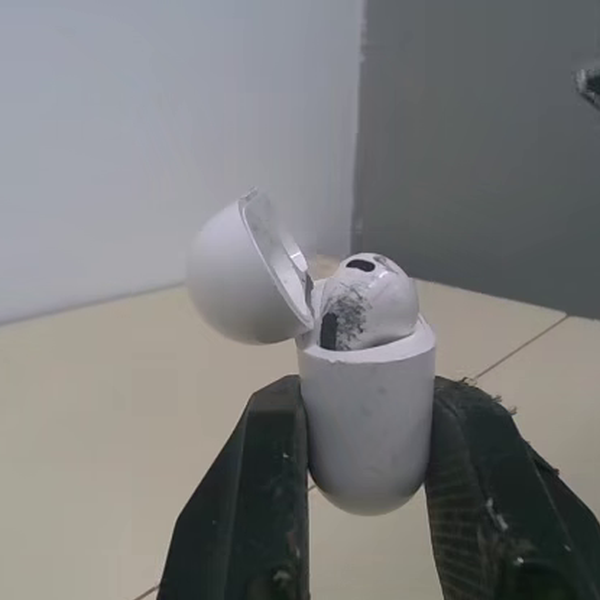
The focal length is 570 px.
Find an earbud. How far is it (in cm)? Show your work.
Position in the image: (369, 304)
Edges: (321, 302), (417, 302)
Apparent span = 417 − 321 = 96 px
Real span ≈ 1.3 cm
Distance = focal length × real span / apparent span = 570 × 1.3 / 96 = 7.7 cm
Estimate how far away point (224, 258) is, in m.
0.076
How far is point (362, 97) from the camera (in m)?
0.854
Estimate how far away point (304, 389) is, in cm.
8.2
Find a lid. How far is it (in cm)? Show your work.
Position in the image: (247, 281)
Edges: (211, 219), (285, 338)
Apparent span = √((285 − 211)² + (338 − 219)²) = 140 px
Real span ≈ 1.9 cm
Distance = focal length × real span / apparent span = 570 × 1.9 / 140 = 7.7 cm
